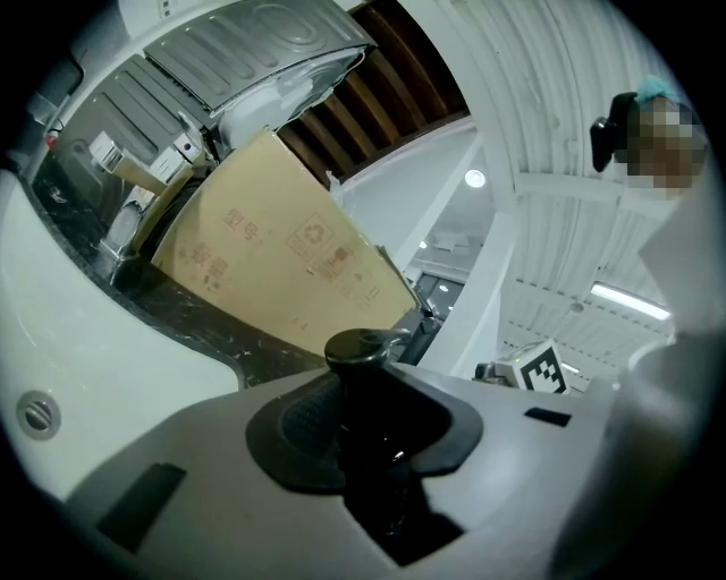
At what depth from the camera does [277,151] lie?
0.205 meters

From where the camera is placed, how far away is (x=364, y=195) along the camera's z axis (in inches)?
56.74

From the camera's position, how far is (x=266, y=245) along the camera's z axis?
24.4cm

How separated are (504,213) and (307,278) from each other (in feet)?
6.972

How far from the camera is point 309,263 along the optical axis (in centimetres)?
28.6

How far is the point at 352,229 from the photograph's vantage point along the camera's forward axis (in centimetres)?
29.9

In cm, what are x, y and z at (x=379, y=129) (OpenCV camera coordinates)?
(18.0, -142.5, 125.5)

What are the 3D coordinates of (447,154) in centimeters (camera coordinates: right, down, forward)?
(64.4, -95.2, 99.9)

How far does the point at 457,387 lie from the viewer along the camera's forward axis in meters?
0.063

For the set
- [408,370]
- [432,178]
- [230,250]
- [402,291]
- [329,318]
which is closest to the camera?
[408,370]

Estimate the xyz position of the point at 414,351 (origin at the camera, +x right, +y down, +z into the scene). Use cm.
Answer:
(46.6, 58.5, 136.3)

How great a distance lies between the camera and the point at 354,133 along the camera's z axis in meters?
1.301

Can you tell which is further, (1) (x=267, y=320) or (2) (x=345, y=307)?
(2) (x=345, y=307)

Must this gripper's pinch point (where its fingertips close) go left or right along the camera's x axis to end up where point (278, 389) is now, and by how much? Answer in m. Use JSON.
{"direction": "left", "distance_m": 0.046}

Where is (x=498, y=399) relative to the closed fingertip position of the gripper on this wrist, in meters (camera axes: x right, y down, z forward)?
(0.045, -0.009, -0.063)

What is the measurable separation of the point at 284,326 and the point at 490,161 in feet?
6.327

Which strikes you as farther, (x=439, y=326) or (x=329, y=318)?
(x=439, y=326)

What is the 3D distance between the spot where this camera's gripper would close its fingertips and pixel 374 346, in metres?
0.023

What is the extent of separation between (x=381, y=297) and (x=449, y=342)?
1.053 meters

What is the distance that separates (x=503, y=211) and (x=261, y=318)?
2203 millimetres

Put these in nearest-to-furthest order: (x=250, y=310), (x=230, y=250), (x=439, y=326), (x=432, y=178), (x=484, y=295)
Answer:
(x=230, y=250) → (x=250, y=310) → (x=432, y=178) → (x=484, y=295) → (x=439, y=326)

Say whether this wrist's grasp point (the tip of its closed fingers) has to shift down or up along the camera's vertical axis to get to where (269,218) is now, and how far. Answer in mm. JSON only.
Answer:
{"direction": "up", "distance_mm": 153}

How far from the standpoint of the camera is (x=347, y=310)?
36.3cm

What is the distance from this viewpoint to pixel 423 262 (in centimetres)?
446.2

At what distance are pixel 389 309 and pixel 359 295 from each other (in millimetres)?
117

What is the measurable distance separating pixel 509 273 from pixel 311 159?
10.968 ft

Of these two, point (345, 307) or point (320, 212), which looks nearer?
point (320, 212)
